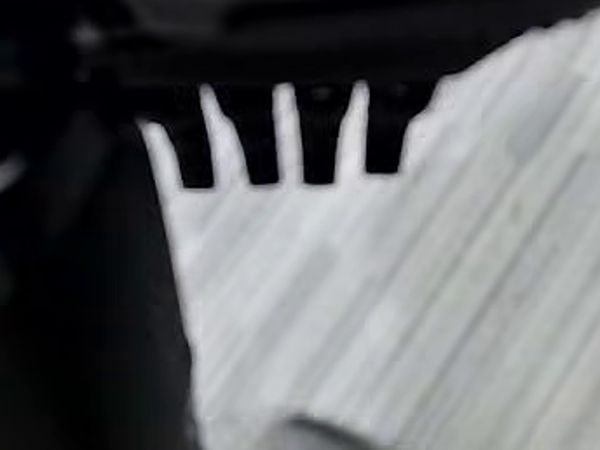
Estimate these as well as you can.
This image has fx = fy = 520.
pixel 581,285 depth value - 0.558 m
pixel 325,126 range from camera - 0.118 m
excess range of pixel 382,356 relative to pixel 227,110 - 0.493 m
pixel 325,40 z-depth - 0.061 m
